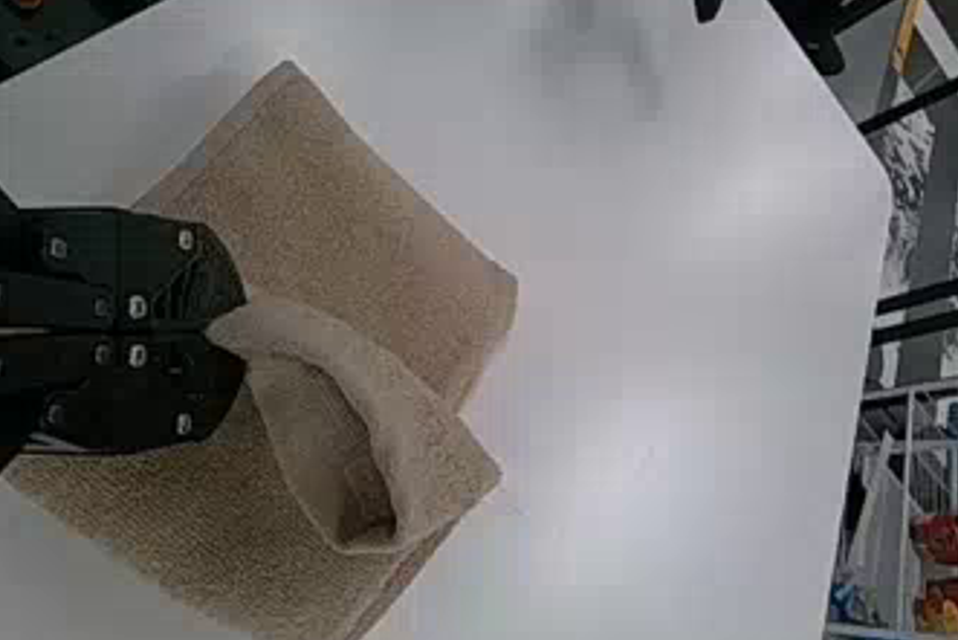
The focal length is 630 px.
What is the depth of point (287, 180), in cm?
29.9
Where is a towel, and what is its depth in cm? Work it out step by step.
Location: (342, 198)
Opposite edges: (131, 560), (432, 208)
Span in pixels = √((432 - 131)² + (560 - 208)²) = 463 px
True span ≈ 20.8 cm
Depth = focal length × true span / span in pixels = 630 × 20.8 / 463 = 28.3 cm
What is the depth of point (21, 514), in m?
0.227
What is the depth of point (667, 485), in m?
0.417
